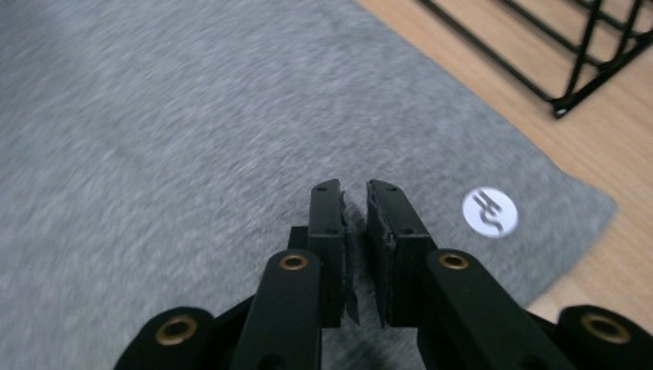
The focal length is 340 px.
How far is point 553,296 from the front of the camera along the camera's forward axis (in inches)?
4.26

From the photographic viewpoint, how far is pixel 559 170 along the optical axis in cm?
12.8

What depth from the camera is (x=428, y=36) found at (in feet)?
0.51

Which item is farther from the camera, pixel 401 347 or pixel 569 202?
pixel 569 202

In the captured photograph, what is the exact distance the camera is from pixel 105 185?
0.394 feet

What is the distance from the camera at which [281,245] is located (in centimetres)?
10.3

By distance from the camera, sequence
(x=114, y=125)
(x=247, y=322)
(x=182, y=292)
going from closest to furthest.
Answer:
(x=247, y=322)
(x=182, y=292)
(x=114, y=125)

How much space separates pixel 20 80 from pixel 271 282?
0.15 meters

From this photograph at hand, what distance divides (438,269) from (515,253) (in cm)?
6.5

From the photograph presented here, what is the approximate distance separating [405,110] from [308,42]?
5.4cm

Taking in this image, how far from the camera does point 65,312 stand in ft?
0.34

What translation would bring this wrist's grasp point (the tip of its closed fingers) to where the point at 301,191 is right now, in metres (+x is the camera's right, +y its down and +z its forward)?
(-0.018, -0.004, 0.008)

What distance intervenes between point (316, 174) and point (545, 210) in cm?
8.4

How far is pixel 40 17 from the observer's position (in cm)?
15.1

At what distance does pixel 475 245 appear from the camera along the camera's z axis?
0.11 metres

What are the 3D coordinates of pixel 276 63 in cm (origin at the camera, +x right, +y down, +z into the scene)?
(-2.1, -5.2, 14.4)

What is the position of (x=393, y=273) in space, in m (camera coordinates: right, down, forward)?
(0.015, 0.020, 0.074)

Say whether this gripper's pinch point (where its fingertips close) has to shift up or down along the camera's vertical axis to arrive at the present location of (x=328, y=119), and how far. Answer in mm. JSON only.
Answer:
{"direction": "up", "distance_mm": 32}

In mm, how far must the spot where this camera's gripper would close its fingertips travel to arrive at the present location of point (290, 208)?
22

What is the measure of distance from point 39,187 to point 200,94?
6.6 cm

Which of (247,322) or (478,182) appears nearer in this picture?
(247,322)

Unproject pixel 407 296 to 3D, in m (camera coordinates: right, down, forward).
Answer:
(0.018, 0.025, 0.074)

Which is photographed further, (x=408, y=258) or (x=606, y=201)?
(x=606, y=201)

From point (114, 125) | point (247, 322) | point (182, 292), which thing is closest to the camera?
point (247, 322)

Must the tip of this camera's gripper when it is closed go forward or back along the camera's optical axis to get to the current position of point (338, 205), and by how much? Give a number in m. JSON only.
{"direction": "back", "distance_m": 0.028}

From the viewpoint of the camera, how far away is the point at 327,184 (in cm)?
9.7
